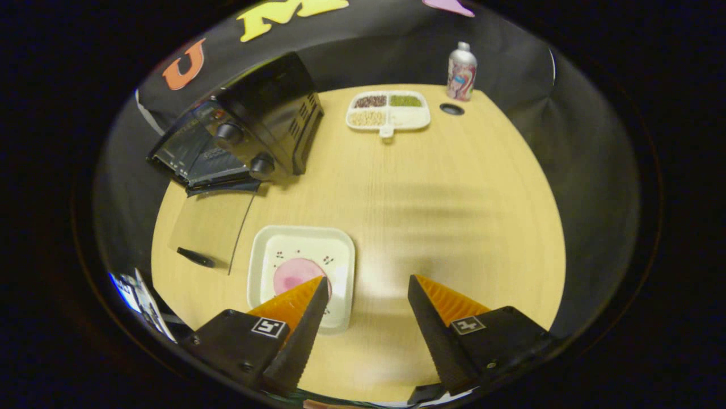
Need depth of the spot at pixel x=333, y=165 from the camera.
Its depth is about 26.4 cm.
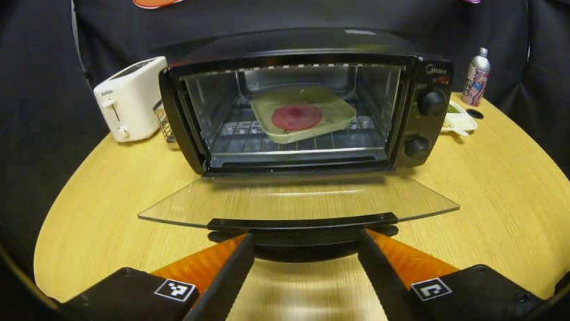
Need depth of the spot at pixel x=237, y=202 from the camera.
Its depth is about 28.7 cm.
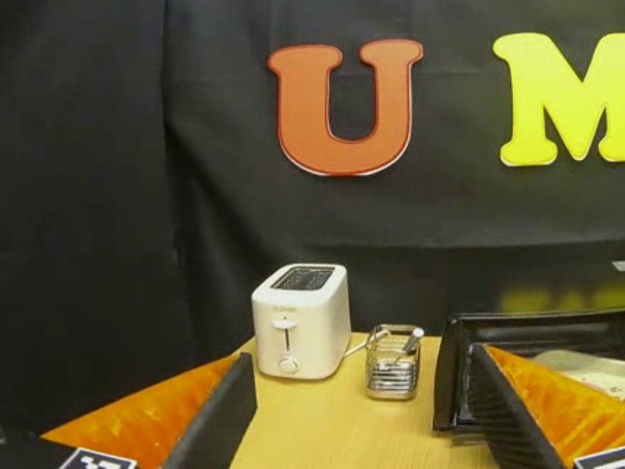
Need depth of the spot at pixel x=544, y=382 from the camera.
Its depth is about 12.1 cm.
